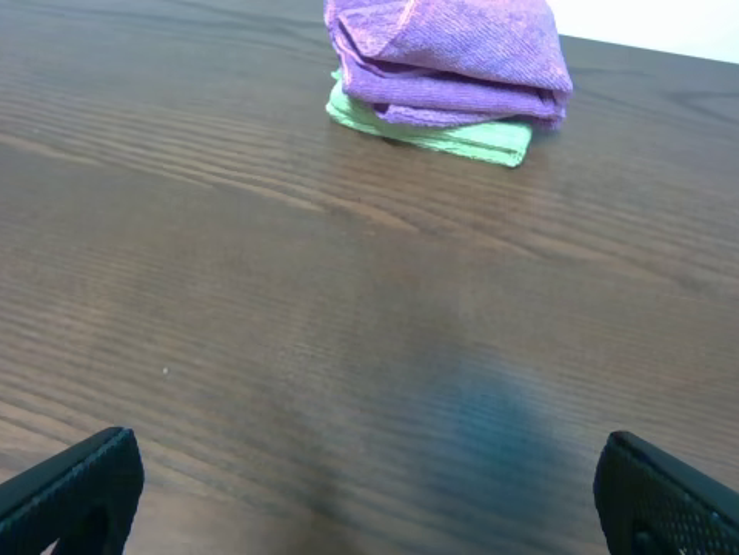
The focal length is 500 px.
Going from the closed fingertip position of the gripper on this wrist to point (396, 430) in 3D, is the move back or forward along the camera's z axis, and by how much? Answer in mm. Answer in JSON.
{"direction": "forward", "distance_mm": 132}

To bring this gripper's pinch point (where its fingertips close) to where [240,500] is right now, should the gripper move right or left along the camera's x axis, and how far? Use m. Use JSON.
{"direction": "left", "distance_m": 0.051}

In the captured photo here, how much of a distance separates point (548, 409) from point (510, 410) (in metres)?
0.019

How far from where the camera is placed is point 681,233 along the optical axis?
33.3 cm

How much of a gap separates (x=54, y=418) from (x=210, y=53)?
1.160 ft

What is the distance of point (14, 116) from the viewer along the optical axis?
367mm

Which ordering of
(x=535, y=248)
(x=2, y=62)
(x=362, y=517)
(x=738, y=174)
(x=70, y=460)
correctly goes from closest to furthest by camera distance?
(x=70, y=460)
(x=362, y=517)
(x=535, y=248)
(x=738, y=174)
(x=2, y=62)

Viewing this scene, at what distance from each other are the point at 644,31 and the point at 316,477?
1.870ft

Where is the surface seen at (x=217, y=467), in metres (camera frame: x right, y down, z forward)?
(-0.064, 0.081, 0.211)

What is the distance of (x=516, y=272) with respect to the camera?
0.979 feet

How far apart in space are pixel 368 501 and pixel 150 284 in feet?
0.536

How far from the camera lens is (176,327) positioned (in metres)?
0.256

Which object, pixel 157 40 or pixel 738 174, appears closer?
pixel 738 174

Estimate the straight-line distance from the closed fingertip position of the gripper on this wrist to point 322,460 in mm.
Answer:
131

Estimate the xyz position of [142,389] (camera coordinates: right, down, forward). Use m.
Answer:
(-0.106, 0.052, 0.232)

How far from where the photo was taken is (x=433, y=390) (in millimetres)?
243

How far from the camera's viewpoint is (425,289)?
0.285 metres

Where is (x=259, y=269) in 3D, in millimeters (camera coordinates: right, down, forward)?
(-63, -5, 286)

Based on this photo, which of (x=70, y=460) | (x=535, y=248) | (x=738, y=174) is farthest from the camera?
(x=738, y=174)

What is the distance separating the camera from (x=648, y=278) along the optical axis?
0.303 metres

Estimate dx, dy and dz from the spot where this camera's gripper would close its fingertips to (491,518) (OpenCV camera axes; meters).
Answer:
(0.052, 0.065, 0.110)

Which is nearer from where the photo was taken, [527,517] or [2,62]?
[527,517]

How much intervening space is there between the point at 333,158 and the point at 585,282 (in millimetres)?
189

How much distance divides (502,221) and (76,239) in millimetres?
262

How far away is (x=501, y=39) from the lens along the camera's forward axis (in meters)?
0.305

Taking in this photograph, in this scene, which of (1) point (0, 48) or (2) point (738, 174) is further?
(1) point (0, 48)

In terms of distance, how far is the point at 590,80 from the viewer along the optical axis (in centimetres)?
46.9
